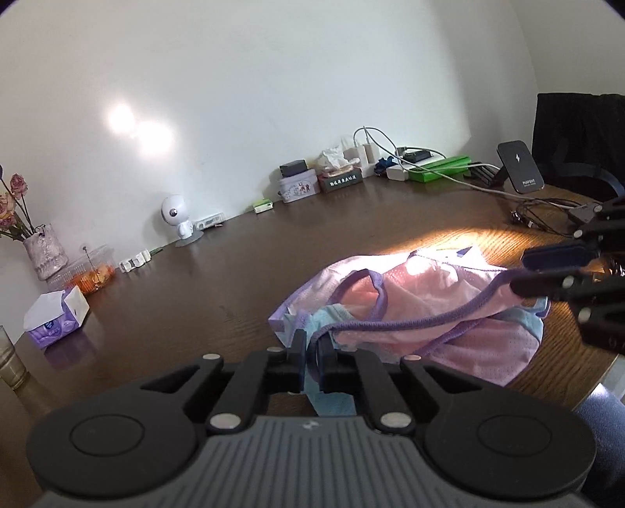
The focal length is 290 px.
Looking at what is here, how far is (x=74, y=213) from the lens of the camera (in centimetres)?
67.5

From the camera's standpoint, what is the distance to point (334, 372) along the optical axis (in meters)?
0.10

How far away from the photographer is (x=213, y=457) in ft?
0.15

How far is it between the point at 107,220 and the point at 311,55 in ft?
2.50

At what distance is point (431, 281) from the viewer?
20.3 cm

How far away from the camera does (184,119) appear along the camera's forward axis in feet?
2.18

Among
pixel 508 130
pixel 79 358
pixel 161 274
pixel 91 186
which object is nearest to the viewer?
pixel 79 358

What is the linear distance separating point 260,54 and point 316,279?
67.2cm

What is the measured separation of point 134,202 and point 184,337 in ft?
1.98

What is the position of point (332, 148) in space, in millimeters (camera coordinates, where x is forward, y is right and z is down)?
(712, 51, -303)

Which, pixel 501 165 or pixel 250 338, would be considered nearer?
pixel 250 338

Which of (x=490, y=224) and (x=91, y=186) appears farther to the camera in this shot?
(x=91, y=186)

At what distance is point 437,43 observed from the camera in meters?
0.68

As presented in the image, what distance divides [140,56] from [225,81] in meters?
0.28

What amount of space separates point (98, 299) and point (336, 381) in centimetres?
69.3

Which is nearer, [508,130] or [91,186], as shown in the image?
[91,186]

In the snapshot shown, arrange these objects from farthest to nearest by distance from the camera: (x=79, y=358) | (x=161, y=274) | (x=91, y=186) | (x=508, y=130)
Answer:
(x=508, y=130)
(x=91, y=186)
(x=161, y=274)
(x=79, y=358)

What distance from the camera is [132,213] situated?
28.67 inches

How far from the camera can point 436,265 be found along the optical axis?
8.39 inches

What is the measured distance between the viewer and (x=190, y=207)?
0.76 m

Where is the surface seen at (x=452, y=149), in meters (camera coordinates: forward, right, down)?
(0.837, 0.463, -0.387)

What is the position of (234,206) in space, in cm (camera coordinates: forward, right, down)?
(79.0, -22.1, -16.7)

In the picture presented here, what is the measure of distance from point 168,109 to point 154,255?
1.331 feet
